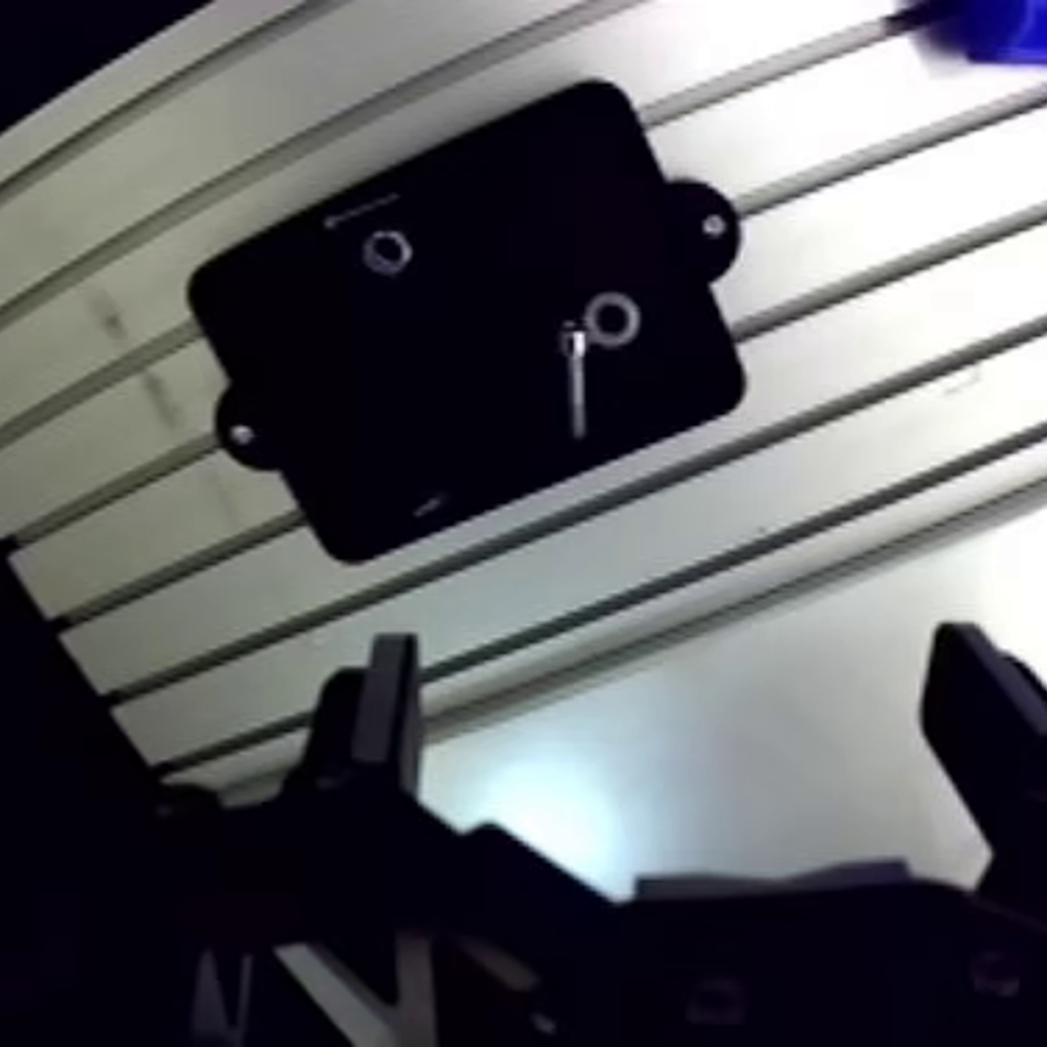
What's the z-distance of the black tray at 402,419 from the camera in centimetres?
The camera is 45.5 centimeters from the black tray at 402,419.
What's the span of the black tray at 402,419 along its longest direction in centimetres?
Maybe 23.9 centimeters.
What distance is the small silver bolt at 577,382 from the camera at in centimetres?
Approximately 44.4 centimeters.
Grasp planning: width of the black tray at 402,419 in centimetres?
Looks like 15.1 centimeters.
